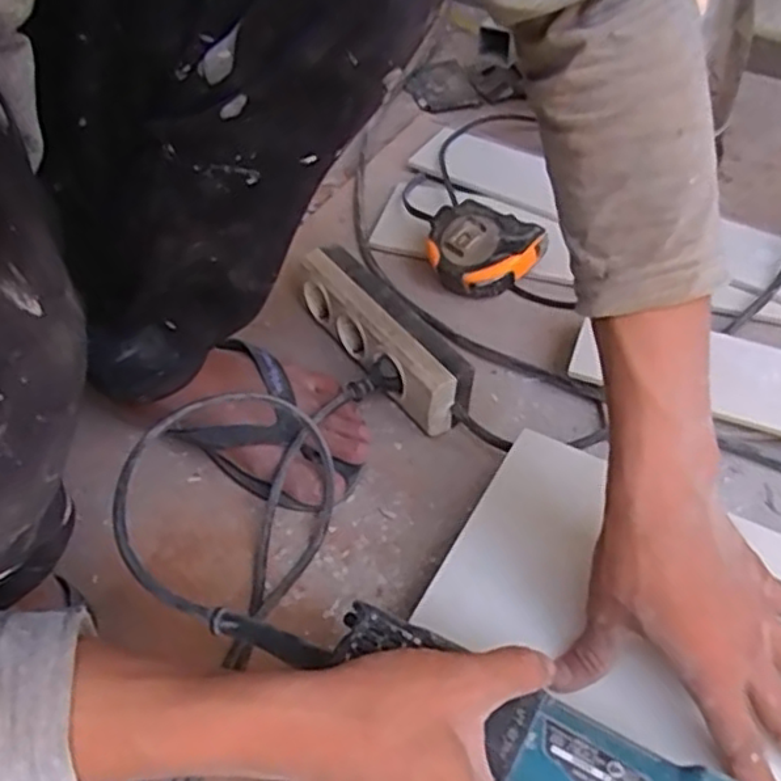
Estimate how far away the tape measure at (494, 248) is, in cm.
68.6
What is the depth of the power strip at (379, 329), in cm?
62.3
